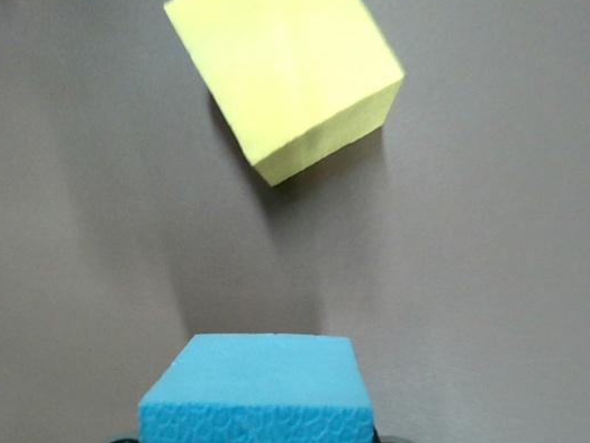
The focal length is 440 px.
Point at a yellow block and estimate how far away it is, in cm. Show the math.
Pixel: (283, 71)
Opposite edges: (213, 97), (367, 11)
Span in the image = √((367 − 213)² + (97 − 11)²) = 176 px
True span ≈ 5.9 cm
Distance = focal length × true span / span in the image = 440 × 5.9 / 176 = 14.8 cm
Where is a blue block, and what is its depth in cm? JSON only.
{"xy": [255, 421], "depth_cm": 10.5}
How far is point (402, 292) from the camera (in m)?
0.209
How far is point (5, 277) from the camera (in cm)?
22.0
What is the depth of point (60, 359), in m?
0.221
